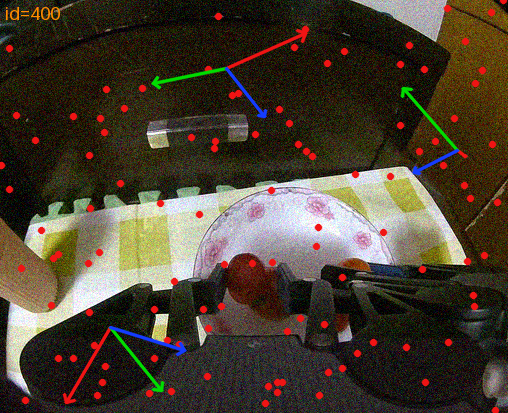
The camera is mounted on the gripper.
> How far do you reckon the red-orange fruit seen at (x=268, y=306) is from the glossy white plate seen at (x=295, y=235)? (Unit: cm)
10.4
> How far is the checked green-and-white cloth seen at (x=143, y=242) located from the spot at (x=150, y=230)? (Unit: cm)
1.4
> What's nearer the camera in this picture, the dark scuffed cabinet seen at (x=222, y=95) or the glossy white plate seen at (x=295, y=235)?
dark scuffed cabinet
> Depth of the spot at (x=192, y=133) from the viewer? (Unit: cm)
19.6
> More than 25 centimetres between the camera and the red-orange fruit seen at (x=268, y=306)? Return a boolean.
false
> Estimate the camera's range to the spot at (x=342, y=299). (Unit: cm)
9.1
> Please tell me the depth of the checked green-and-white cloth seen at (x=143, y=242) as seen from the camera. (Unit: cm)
22.6
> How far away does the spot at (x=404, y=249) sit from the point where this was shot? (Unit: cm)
24.6
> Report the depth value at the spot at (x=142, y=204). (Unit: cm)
24.9
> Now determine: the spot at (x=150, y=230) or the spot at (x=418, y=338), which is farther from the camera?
spot at (x=150, y=230)
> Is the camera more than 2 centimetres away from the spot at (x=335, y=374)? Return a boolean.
true
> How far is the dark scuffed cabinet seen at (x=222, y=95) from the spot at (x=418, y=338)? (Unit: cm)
21.3
